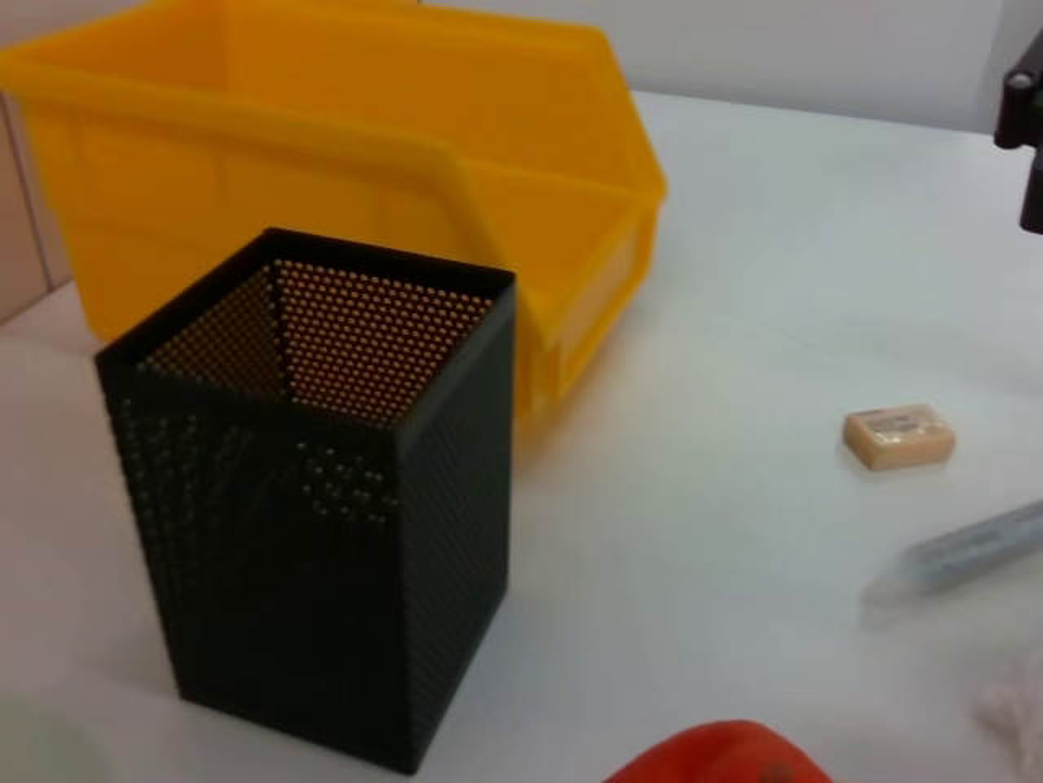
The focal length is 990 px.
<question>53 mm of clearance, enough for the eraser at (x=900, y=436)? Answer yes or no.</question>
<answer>Yes</answer>
